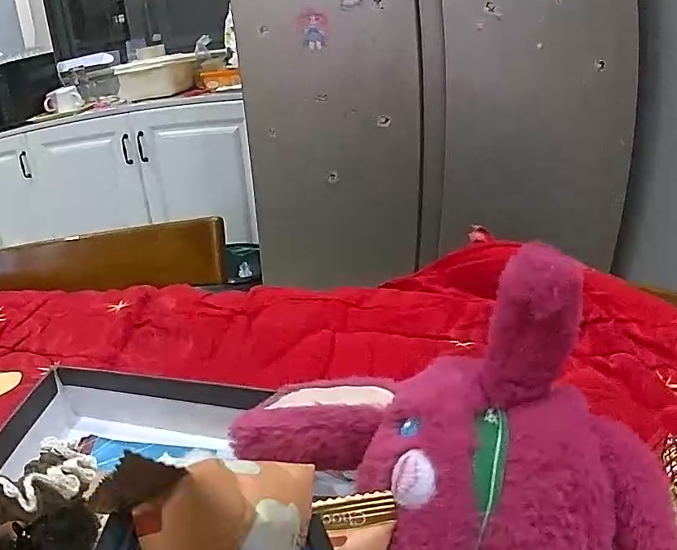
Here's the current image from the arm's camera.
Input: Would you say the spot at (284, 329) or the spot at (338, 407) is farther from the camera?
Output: spot at (284, 329)
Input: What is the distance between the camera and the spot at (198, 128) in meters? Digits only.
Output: 1.512
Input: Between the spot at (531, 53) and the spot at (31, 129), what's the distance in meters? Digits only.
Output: 1.584
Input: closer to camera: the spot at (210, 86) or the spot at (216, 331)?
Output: spot at (216, 331)
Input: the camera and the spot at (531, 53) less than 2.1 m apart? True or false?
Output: true
